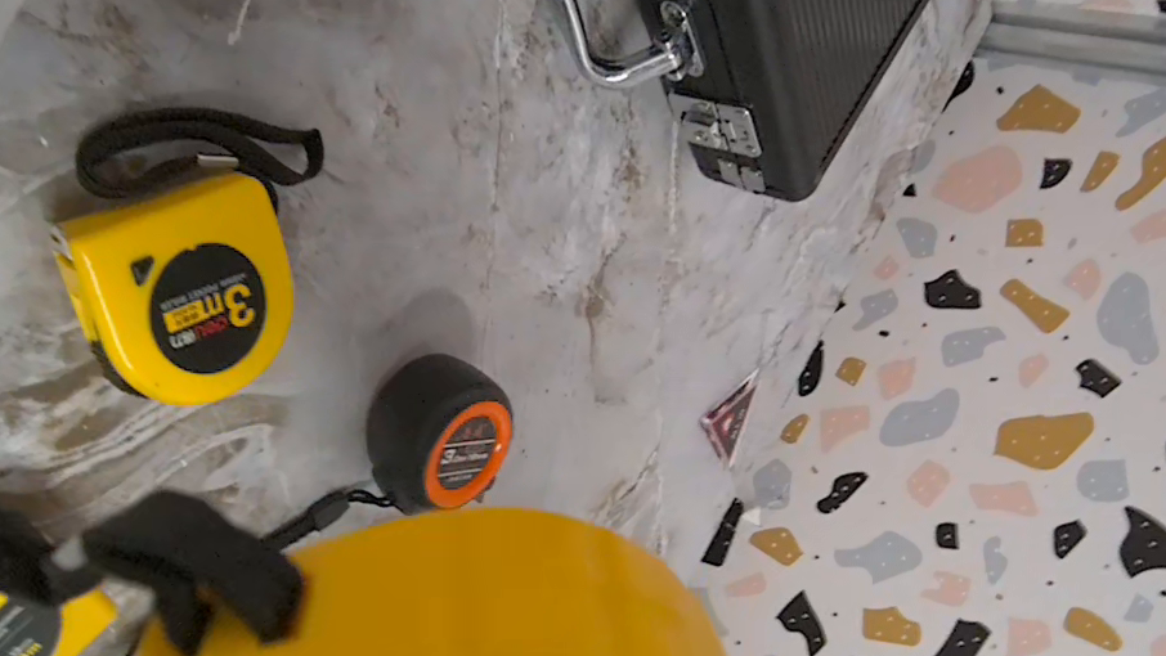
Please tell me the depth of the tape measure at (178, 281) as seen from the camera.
23.4 centimetres
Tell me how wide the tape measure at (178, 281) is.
6.3 centimetres
